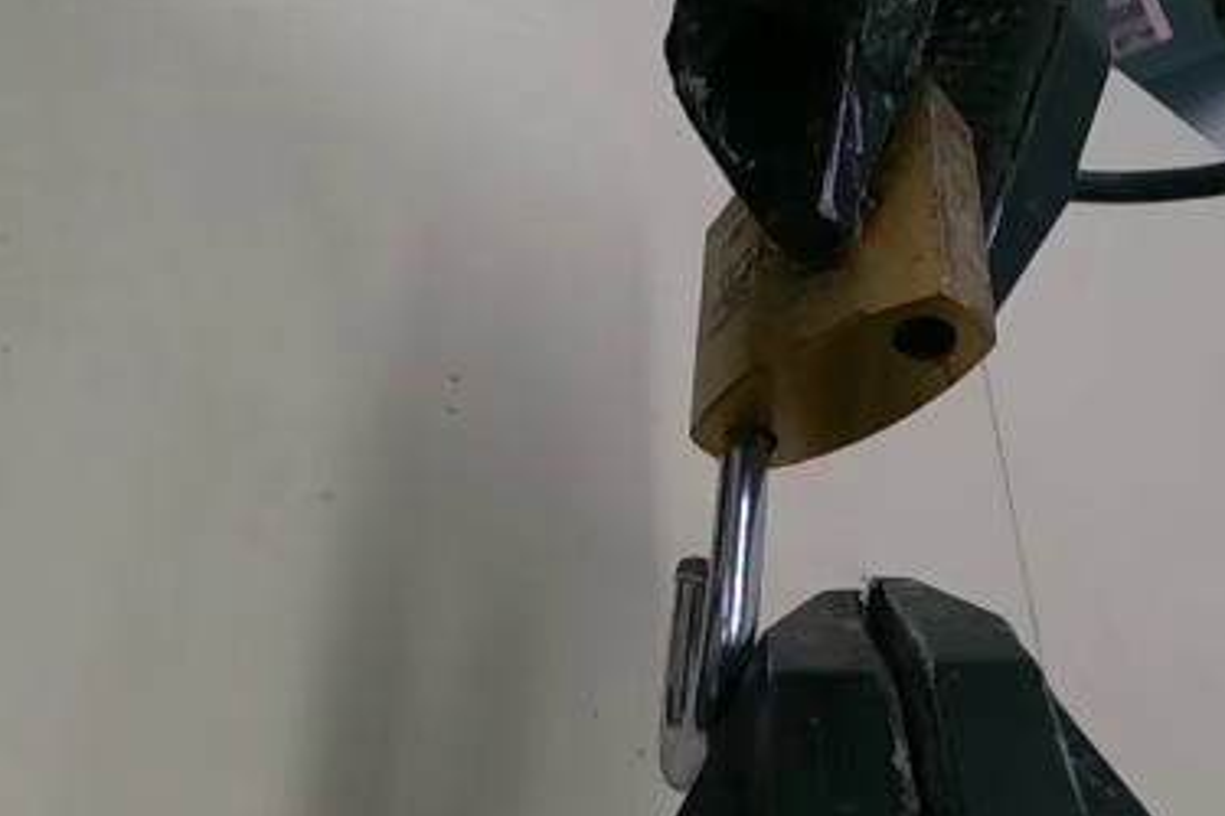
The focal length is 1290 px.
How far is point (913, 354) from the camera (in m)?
0.101
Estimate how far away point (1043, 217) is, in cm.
11.6
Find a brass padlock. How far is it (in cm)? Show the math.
Location: (824, 354)
Edge pixels: (693, 388), (978, 209)
Apparent size = sqrt((978 - 693)^2 + (388 - 209)^2) = 337 px
True size: about 2.7 cm
Depth = focal length * true size / apparent size = 1290 * 2.7 / 337 = 10.3 cm
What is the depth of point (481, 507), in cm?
25.5
